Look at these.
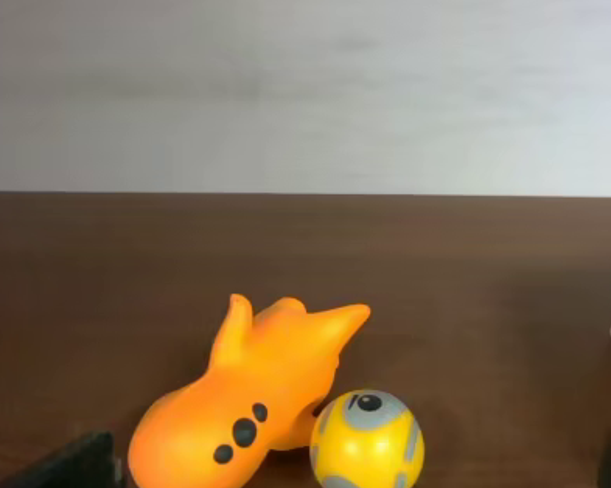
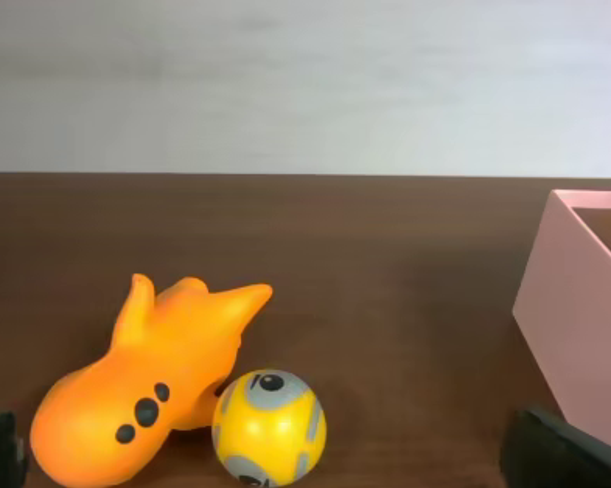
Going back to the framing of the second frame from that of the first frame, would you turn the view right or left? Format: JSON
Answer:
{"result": "right"}
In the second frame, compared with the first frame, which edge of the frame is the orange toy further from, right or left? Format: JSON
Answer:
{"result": "right"}
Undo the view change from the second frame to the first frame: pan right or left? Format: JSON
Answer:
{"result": "right"}
